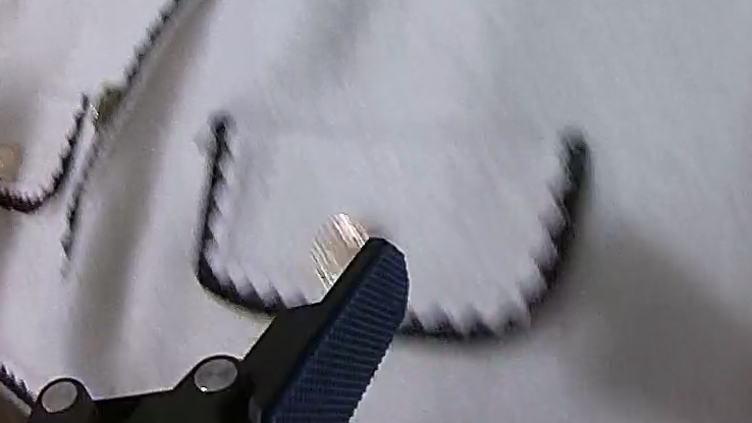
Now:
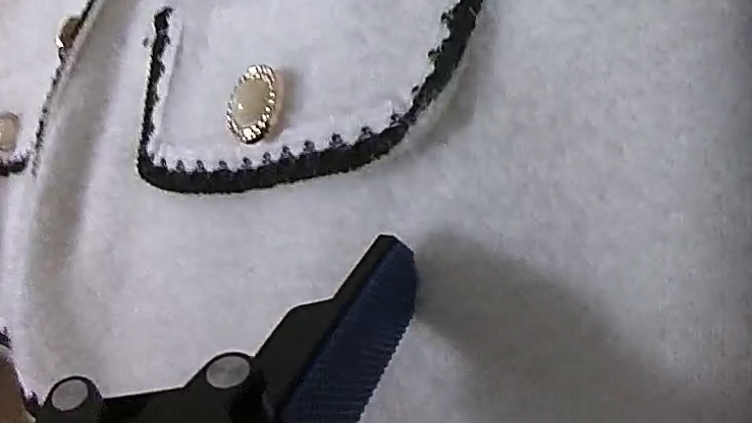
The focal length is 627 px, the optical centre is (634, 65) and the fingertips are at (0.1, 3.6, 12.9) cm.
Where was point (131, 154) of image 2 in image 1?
[187, 258]
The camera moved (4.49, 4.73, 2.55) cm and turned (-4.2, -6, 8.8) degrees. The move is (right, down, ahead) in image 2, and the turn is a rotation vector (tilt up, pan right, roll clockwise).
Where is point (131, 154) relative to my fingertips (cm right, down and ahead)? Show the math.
Match in image 1: (187, 258)
Lens distortion: too large to triangulate
Estimated depth ≈ 16.4 cm
Right of the camera ≈ -17.5 cm
Down from the camera ≈ 3.1 cm
From the fingertips = (right, down, depth) - fingertips = (-17.5, 3.1, 16.4) - (0.1, 3.6, 12.9) = (-17.6, -0.5, 3.5) cm
Would the fingertips close on that exact spot? no
